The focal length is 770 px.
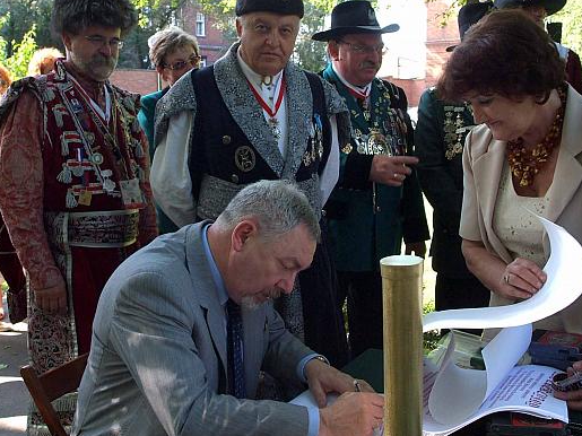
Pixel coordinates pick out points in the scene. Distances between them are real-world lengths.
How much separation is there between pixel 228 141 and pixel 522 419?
1659 mm

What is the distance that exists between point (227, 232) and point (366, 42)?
6.49 ft

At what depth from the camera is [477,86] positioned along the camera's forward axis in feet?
6.08

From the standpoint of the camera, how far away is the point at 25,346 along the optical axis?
553 cm

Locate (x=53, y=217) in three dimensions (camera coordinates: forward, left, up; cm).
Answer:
(309, 92, 0)

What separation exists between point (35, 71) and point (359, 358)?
3894 mm

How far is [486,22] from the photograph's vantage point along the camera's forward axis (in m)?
1.88

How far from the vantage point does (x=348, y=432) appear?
153cm

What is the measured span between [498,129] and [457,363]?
61 centimetres

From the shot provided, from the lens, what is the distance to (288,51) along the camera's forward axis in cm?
289

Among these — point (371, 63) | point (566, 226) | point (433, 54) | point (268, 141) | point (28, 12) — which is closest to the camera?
point (566, 226)

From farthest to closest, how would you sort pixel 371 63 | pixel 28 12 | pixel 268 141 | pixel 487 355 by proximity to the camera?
pixel 28 12, pixel 371 63, pixel 268 141, pixel 487 355

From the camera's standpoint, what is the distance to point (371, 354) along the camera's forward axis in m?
2.12

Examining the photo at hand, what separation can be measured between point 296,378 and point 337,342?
85 centimetres

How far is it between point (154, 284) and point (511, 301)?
0.98 m

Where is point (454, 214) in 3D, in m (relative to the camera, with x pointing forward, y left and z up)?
(3.38, -0.72, 0.02)

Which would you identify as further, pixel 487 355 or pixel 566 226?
pixel 566 226

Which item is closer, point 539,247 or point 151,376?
point 151,376

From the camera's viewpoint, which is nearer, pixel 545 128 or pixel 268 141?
pixel 545 128

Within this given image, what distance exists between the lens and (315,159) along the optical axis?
115 inches

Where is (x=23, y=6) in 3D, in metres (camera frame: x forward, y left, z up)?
(26.96, 8.97, 7.11)

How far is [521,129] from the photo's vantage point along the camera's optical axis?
6.36 feet

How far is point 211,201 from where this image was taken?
276 cm
